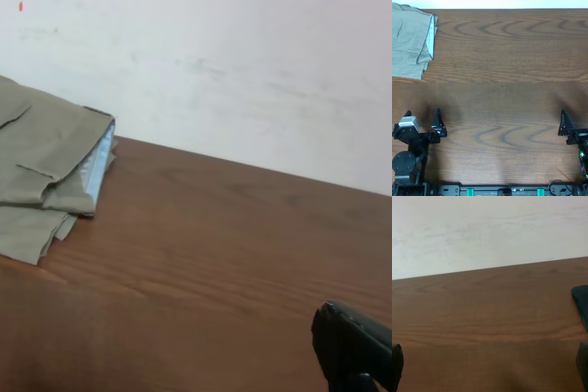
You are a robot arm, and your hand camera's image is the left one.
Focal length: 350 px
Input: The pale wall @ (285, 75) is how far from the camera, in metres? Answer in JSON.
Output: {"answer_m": 0.571}
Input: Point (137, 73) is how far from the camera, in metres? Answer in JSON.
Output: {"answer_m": 0.544}
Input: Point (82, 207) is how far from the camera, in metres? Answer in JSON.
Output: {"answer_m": 0.366}
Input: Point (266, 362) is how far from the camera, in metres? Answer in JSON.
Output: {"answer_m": 0.302}
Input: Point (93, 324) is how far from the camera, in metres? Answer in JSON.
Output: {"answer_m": 0.276}
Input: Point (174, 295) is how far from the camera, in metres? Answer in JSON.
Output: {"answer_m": 0.331}
